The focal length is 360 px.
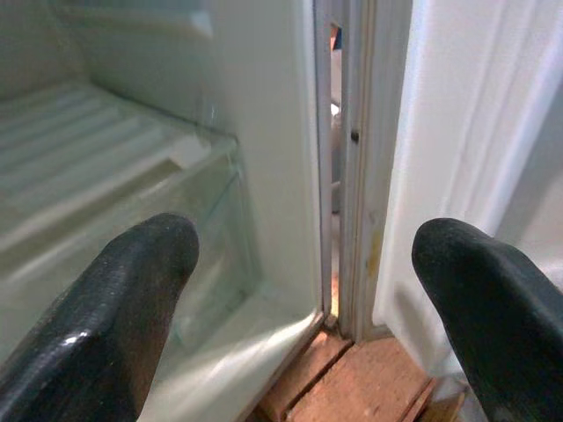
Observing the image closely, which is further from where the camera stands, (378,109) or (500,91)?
(378,109)

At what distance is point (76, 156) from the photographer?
0.940ft

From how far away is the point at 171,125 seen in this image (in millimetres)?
313

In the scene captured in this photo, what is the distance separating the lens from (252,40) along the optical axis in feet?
0.819

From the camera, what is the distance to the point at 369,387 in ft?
1.380

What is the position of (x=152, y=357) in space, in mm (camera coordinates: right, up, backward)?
(-28, -32, -75)

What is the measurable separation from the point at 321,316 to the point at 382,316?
0.082 m

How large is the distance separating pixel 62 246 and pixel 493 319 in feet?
0.831

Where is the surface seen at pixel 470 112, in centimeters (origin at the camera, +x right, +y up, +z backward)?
(9.6, 5.0, -18.4)

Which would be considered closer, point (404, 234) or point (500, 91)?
point (500, 91)

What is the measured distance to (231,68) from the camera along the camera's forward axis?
0.906ft

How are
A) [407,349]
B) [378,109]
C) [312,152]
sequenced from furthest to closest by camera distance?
[407,349] → [312,152] → [378,109]

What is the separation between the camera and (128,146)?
290 mm

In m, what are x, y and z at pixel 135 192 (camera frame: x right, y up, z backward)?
(-0.111, 0.012, -0.267)

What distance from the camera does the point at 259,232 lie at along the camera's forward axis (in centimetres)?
40.6

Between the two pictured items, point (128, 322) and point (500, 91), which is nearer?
point (128, 322)

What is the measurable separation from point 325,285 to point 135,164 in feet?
0.789

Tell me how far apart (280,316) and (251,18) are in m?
0.327

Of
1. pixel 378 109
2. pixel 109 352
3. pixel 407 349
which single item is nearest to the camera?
pixel 109 352

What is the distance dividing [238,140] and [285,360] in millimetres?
253

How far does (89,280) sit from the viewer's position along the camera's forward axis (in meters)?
0.063

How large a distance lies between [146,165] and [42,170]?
8.4 centimetres

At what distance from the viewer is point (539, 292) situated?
6.2 cm
